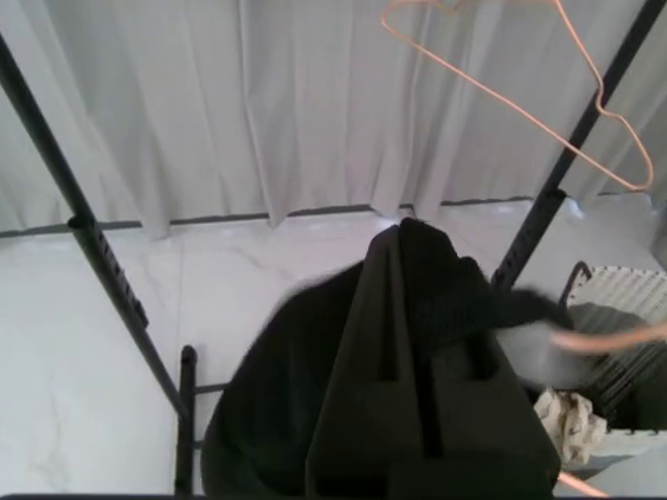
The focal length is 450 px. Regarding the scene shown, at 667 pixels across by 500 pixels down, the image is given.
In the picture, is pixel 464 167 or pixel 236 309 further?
pixel 464 167

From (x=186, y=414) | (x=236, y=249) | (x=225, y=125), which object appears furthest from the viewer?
(x=236, y=249)

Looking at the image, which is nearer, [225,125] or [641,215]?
[225,125]

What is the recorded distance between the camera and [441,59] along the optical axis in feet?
4.229

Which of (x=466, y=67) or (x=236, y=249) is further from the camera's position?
(x=236, y=249)

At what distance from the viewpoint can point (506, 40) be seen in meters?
1.264

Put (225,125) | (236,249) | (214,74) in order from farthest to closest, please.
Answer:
(236,249) > (225,125) > (214,74)

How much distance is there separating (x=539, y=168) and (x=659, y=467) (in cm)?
104.8

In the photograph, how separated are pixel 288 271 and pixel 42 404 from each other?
0.744 m

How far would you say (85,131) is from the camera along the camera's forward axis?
1281 mm

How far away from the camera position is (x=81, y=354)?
1287 mm

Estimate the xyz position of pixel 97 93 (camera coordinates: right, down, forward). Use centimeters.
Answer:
(-60.6, -40.4, 121.1)

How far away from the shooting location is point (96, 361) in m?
1.275

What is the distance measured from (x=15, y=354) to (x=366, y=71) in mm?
1245

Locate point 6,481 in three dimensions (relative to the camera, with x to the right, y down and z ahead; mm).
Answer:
(-745, 530, 1082)

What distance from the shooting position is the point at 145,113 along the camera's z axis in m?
1.313

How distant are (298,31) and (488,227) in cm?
98.9

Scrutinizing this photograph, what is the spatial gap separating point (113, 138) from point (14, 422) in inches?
30.27

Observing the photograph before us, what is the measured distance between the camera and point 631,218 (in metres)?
1.796

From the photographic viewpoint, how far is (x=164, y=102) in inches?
51.03

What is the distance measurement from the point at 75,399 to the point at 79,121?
732mm

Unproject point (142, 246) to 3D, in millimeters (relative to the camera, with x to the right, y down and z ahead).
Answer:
(-626, -11, 1539)

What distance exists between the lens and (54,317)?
4.434 feet
